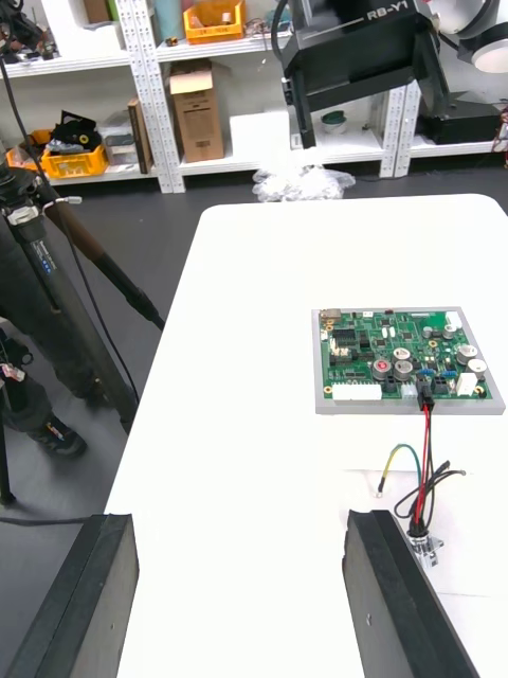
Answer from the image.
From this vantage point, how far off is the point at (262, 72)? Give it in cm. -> Approx. 257.6 centimetres.
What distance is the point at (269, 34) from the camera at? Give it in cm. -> Approx. 223.8 centimetres.
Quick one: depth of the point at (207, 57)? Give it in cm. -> Approx. 248.2 centimetres.
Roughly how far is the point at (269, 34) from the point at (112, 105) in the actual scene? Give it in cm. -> Approx. 109.9 centimetres.
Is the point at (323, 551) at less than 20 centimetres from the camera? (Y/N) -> N.
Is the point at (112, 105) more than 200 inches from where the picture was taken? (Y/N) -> N.
